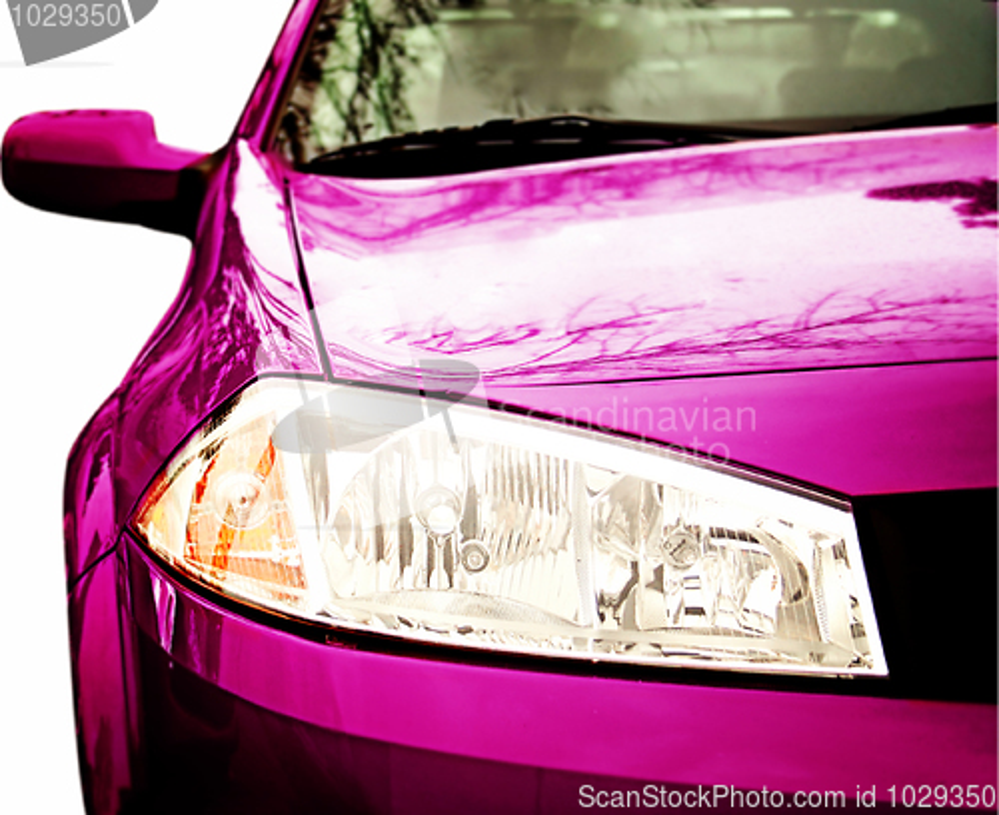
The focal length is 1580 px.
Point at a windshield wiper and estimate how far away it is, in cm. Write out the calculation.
Position in the image: (516, 144)
Edges: (308, 164), (772, 132)
Apparent span = √((772 - 308)² + (164 - 132)²) = 465 px
True span ≈ 52.2 cm
Depth = focal length · true span / apparent span = 1580 · 52.2 / 465 = 177.4 cm
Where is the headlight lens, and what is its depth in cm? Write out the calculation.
Position in the image: (512, 536)
Edges: (158, 482), (866, 596)
Apparent span = √((866 - 158)² + (596 - 482)²) = 717 px
True span ≈ 54.8 cm
Depth = focal length · true span / apparent span = 1580 · 54.8 / 717 = 120.8 cm
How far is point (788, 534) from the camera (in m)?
1.172
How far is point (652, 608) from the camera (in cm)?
118.9
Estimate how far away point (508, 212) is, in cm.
151.6
